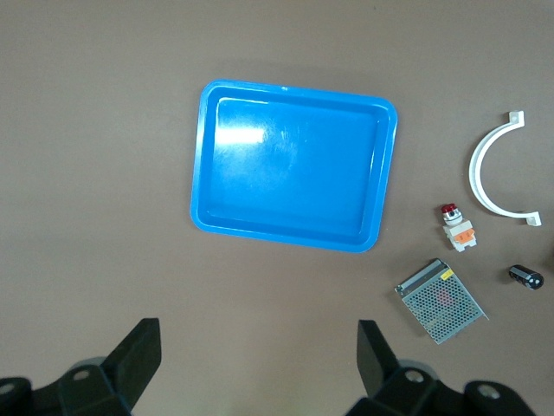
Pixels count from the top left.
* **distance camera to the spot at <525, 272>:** 57.1 centimeters
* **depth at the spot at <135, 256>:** 64.5 centimeters
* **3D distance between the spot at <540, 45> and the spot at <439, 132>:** 20.5 centimeters
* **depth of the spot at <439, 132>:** 57.6 centimeters
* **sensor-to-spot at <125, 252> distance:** 64.4 centimeters
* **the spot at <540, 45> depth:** 54.6 centimeters
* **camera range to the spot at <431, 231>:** 60.3 centimeters
